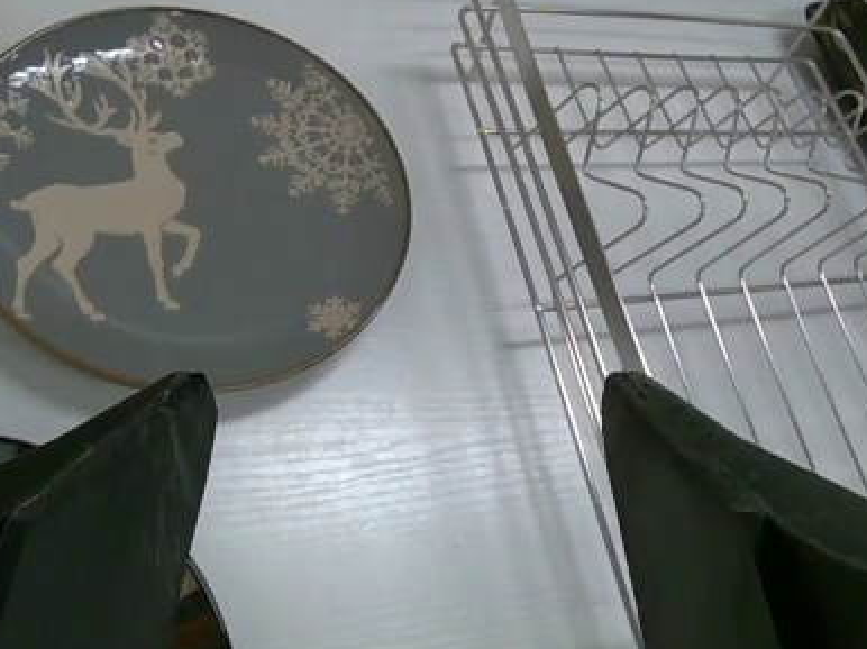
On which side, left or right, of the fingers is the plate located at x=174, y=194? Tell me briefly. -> Pretty sure it's left.
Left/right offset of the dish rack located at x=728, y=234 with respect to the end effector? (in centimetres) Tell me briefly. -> Maybe 18.4 cm to the right.
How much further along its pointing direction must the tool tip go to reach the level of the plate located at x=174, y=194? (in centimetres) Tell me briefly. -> 21.8 cm ahead.
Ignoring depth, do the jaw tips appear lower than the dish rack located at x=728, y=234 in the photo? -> Yes.
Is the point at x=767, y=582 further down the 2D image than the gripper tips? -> Yes.
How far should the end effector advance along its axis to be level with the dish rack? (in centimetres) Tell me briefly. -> 28.1 cm along the approach axis.
